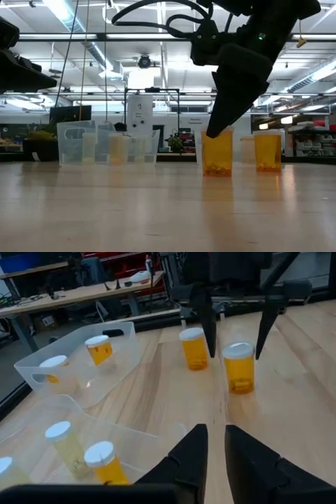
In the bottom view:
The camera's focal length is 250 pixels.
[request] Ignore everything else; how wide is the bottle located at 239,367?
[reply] 40 mm
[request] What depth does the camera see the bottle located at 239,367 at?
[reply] 353 mm
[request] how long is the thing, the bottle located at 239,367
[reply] 74 mm
